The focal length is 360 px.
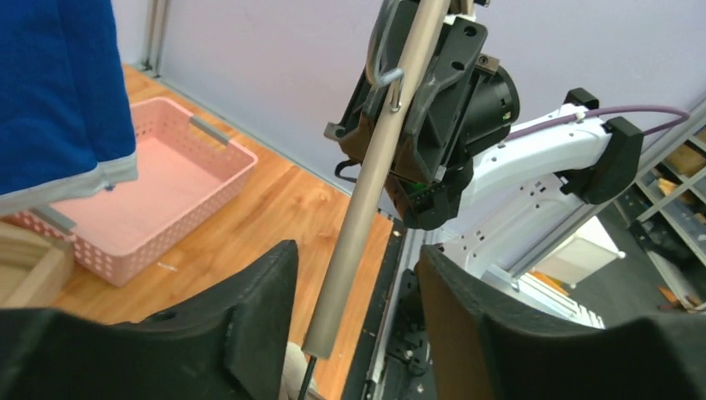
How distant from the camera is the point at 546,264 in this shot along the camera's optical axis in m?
1.89

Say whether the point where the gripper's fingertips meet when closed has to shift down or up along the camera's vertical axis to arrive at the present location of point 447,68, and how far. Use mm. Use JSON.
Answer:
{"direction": "up", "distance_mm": 91}

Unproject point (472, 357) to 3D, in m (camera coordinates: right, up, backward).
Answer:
(0.025, -0.034, -0.079)

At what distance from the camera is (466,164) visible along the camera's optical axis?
336mm

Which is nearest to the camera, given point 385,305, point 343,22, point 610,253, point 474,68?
point 474,68

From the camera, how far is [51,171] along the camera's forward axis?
0.18m

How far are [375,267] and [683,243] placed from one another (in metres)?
4.38

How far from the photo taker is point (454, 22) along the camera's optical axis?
0.22m

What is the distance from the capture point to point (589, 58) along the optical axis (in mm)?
639

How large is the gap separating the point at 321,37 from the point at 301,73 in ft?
0.30

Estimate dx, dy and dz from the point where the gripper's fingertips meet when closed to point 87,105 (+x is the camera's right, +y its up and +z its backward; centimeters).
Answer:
(-13.3, 6.7, -2.5)

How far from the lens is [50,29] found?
0.15m

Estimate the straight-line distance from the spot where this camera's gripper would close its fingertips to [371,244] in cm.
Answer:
59.1

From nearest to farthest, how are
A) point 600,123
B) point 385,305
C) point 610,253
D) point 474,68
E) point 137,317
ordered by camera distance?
point 474,68 < point 600,123 < point 137,317 < point 385,305 < point 610,253

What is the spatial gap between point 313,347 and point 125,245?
1.567 ft

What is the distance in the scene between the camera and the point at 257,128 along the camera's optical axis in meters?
0.89

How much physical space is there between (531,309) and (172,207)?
594 millimetres

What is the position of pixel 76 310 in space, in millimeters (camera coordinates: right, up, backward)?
(-323, -122, -405)

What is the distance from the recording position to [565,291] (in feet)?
6.70

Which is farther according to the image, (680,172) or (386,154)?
(680,172)

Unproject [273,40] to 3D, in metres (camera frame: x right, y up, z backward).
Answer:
(-0.185, 0.351, -0.768)

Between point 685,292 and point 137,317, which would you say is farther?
point 685,292

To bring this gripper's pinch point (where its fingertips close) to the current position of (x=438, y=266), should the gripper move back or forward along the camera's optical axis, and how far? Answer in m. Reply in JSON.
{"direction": "back", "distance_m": 0.034}

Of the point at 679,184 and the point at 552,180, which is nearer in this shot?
the point at 552,180

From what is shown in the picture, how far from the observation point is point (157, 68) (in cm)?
85.7

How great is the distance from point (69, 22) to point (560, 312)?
3.353ft

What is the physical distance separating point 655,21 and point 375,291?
2.148 feet
